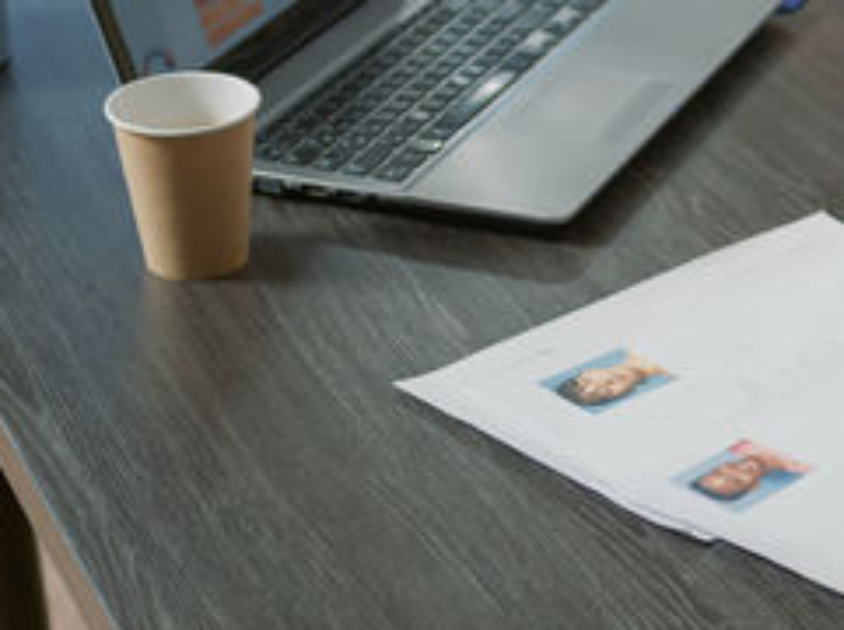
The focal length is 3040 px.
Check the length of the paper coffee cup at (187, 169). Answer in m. About 0.09 m
